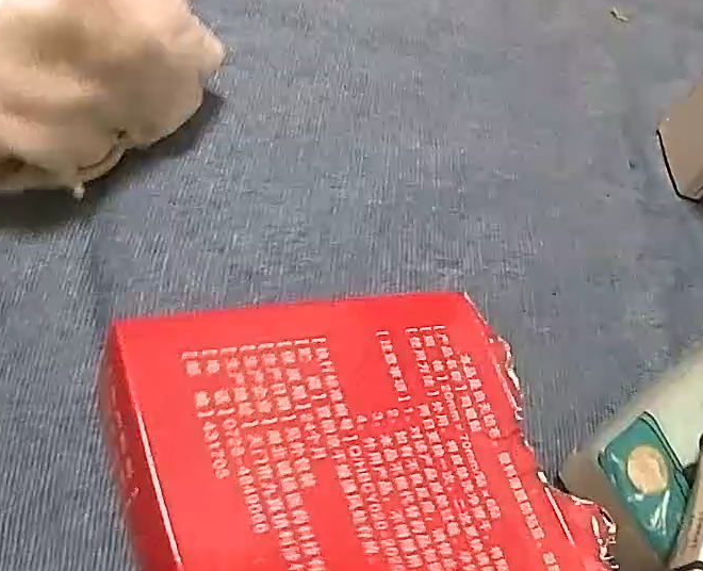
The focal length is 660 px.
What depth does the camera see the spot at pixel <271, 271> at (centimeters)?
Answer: 15.5
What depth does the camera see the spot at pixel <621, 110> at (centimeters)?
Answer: 22.3
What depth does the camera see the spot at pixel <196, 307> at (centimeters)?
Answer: 14.6
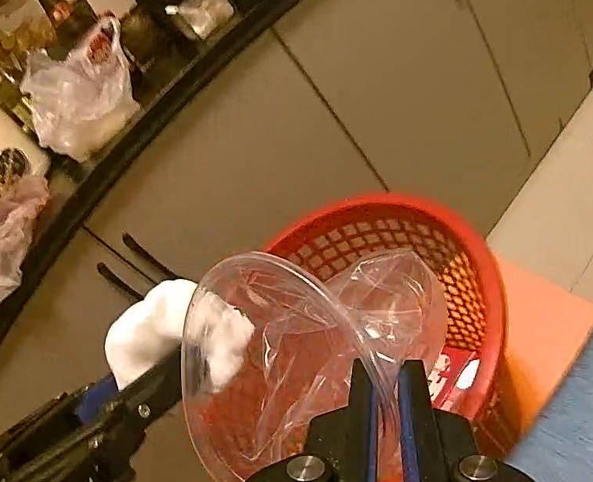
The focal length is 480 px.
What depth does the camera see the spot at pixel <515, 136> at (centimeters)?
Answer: 105.7
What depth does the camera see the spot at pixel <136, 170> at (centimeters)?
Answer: 63.9
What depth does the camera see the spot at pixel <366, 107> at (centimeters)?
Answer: 80.1
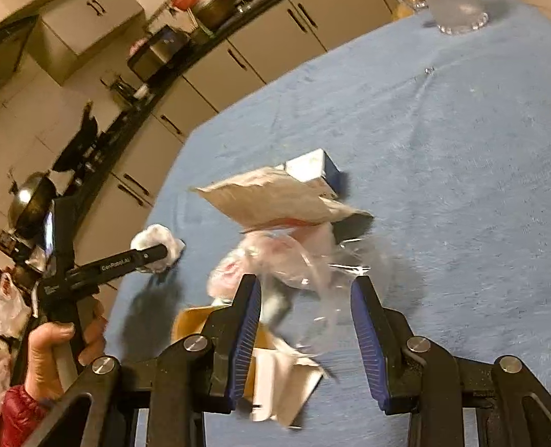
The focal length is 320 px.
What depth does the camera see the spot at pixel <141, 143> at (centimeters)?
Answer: 126.7
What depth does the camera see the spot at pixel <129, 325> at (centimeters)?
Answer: 40.4
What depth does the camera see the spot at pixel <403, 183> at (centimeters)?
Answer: 25.1
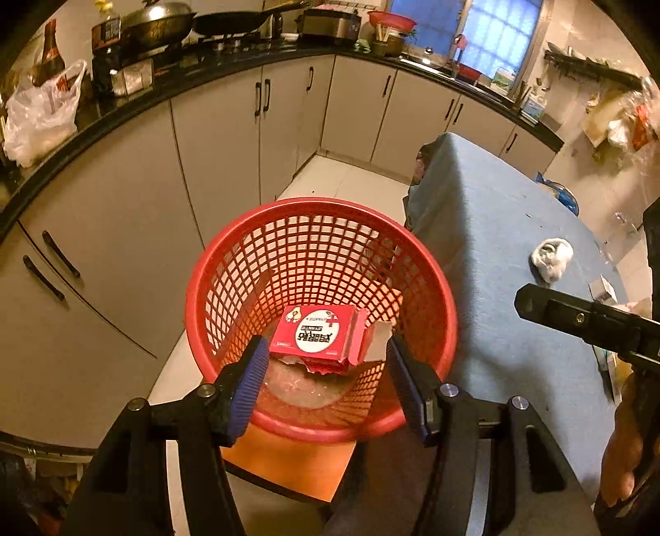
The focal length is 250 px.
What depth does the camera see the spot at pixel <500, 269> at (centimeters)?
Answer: 23.6
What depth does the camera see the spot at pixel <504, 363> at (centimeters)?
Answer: 17.1
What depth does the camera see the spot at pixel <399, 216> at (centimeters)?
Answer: 139.9
